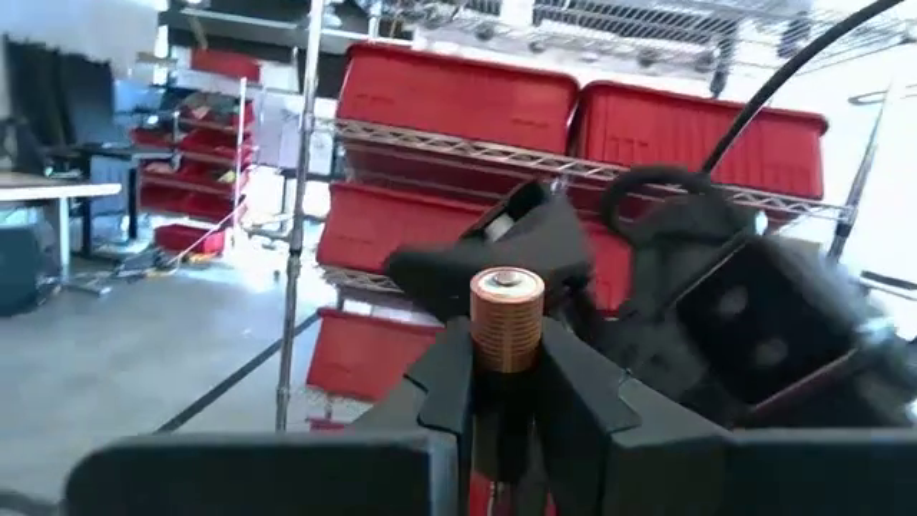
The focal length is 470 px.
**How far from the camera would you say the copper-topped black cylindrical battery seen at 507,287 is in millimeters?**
89

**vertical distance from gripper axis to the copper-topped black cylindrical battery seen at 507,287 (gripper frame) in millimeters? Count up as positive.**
+20

